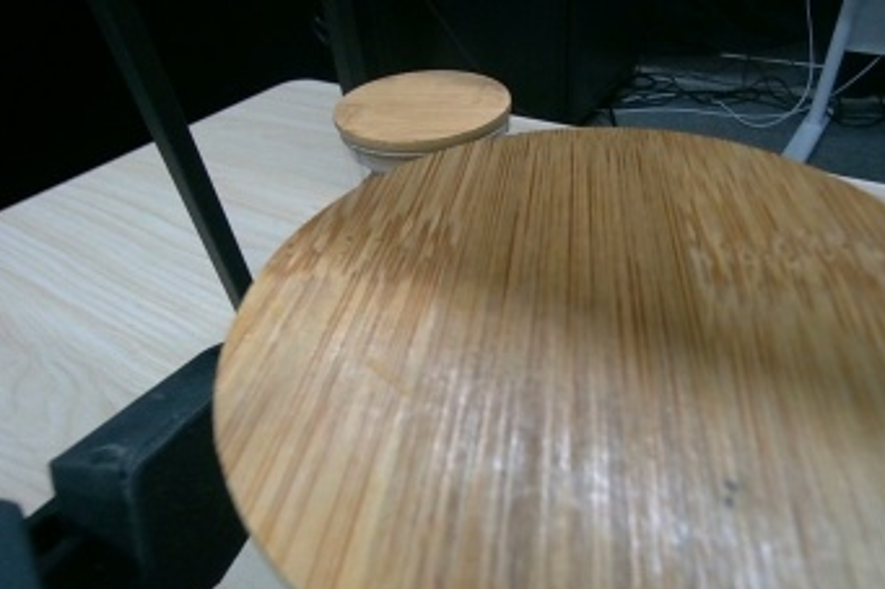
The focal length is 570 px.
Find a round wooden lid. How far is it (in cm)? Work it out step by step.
Location: (421, 110)
Edge pixels: (336, 111), (507, 111)
Size in the image = 507 − 336 = 171 px
Real size ≈ 6.5 cm
Distance = focal length × real size / size in the image = 570 × 6.5 / 171 = 21.7 cm
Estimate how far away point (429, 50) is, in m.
1.633
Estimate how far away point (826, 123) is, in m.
1.772
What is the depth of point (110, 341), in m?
0.281
